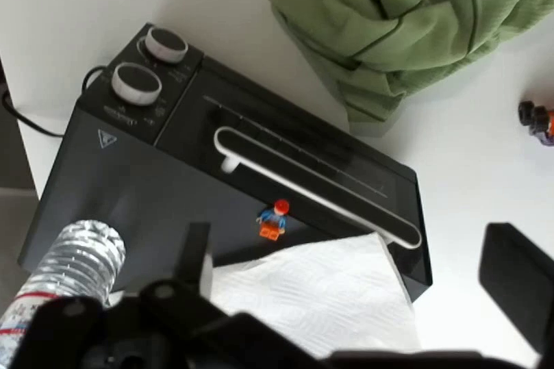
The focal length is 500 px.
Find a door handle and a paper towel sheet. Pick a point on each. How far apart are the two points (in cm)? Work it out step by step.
Door handle: at (248, 153), depth: about 40.7 cm
Paper towel sheet: at (322, 289), depth: about 46.9 cm
Gap across the image: about 14.1 cm
Depth gap = 46.9 - 40.7 = 6.2 cm
Distance = sqrt(gap across the image^2 + depth gap^2) = sqrt(14.1^2 + 6.2^2) = 15.4 cm
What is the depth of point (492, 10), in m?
0.476
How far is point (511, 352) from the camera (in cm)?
77.3
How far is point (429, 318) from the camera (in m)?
0.755
